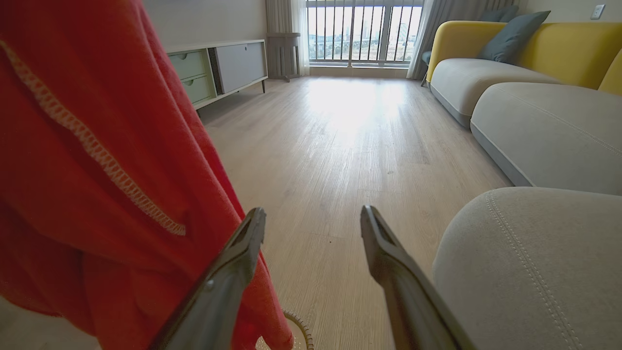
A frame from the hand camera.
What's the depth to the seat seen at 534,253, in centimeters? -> 29.4 cm.
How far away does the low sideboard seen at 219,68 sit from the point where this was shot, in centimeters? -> 173.0 cm.
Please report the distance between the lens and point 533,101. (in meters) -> 0.931 m.
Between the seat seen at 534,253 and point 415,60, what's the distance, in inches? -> 130.3 in.
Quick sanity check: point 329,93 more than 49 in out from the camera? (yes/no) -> Yes.
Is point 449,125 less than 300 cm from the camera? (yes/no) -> Yes.
